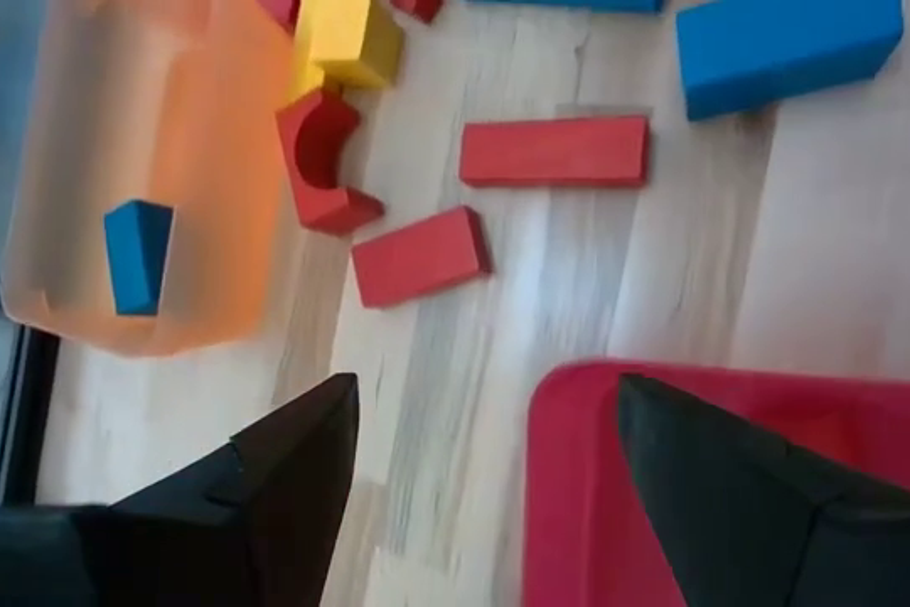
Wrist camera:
Along the approach vector, what's the offset from the TCP to the blue block seen at (781, 48)? Give it in cm.
9.6
Which gripper-frame move puts the fingers right at the red bin seen at (599, 491)? Give it in cm.
5.4 right, 8.4 down, 7.9 forward
Where does the blue block seen at (781, 48) sit laterally compared with the fingertips? Give it in cm.
10.1 right
Based on the wrist camera, what up or down move of the end effector aligns it with the blue block seen at (781, 48)? Give it in cm.
7.5 up
